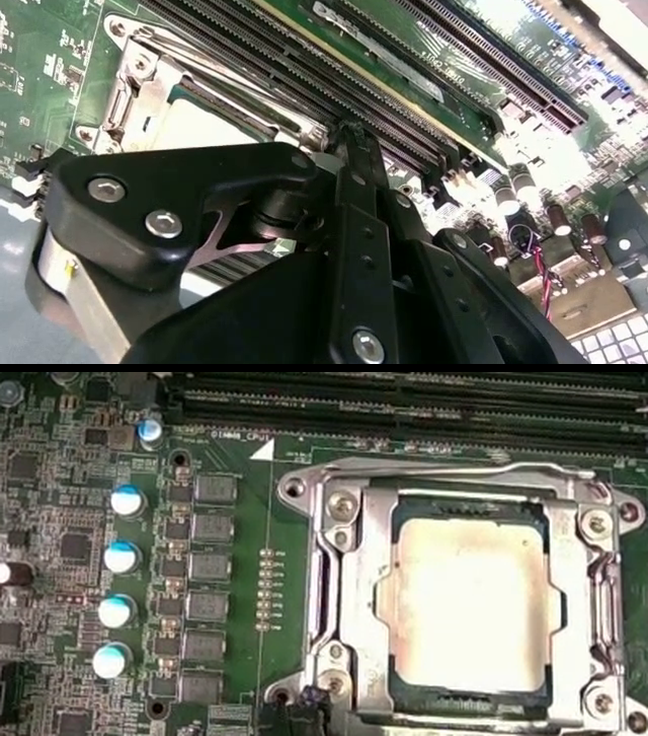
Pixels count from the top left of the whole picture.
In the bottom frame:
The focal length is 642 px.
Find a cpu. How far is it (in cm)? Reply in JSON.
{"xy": [458, 604], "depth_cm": 16.6}
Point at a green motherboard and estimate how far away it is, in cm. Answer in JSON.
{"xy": [223, 561], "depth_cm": 16.8}
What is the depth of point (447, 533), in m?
0.169
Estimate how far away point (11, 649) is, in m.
0.169
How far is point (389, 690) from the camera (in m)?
0.162
